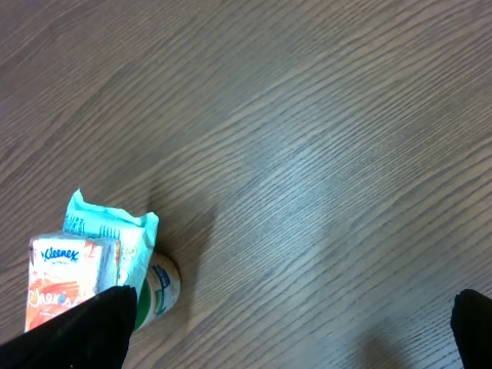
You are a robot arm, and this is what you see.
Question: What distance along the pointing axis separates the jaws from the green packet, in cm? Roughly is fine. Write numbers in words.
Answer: fourteen centimetres

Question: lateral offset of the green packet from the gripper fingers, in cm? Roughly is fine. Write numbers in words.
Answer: left: fifteen centimetres

